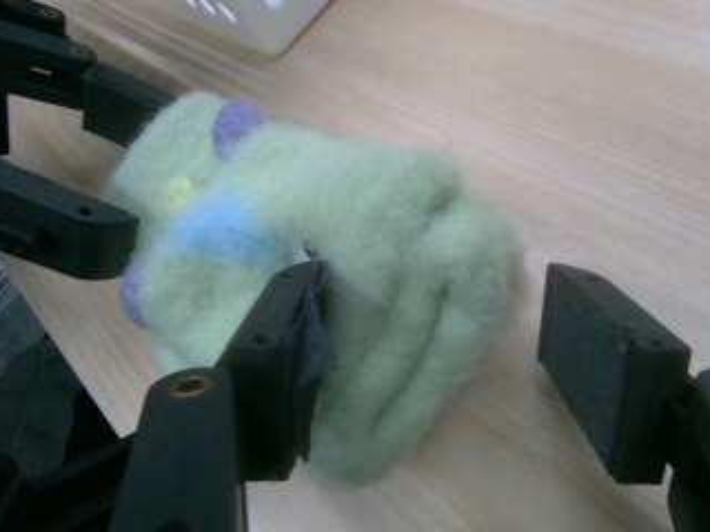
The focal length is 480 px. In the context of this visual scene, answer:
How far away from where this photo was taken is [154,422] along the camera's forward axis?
59 mm

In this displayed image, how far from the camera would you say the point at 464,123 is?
0.505 feet

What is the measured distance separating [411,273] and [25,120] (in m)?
0.25

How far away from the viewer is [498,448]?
11.1 cm

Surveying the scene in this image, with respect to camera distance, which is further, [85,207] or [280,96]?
[280,96]

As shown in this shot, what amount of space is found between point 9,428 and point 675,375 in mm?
319

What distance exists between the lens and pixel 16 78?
16.1 centimetres

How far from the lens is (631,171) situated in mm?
126

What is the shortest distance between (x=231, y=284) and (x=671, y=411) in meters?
0.08

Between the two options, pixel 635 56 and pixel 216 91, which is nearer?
pixel 635 56

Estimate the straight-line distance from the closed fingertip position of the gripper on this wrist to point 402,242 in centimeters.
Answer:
1.3

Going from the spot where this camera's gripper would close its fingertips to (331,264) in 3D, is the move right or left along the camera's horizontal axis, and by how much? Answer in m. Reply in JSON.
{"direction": "left", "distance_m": 0.022}

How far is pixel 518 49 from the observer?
0.16m

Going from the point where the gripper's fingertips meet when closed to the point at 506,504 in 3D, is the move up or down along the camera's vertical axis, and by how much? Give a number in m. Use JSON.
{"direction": "down", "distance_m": 0.047}

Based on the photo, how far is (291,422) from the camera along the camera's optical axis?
2.93 inches

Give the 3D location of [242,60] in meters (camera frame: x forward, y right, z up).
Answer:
(0.212, -0.048, 0.089)

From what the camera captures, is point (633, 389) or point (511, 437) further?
point (511, 437)

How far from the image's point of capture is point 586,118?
0.14 meters

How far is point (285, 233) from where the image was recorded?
0.340 ft

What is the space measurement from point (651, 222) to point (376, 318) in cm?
7.8

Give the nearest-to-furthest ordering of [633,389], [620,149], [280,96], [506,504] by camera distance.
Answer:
[633,389] → [506,504] → [620,149] → [280,96]

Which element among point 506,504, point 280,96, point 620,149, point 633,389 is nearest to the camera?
point 633,389

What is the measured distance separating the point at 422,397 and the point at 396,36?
0.14 meters

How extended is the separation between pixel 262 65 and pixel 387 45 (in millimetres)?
56

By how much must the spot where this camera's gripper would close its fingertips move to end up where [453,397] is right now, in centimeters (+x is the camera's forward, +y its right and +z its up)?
(0.7, 0.8, -2.6)

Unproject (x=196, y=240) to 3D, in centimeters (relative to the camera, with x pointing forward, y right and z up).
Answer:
(11.9, -3.8, 0.6)

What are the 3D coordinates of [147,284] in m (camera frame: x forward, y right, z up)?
(0.122, -0.051, -0.005)
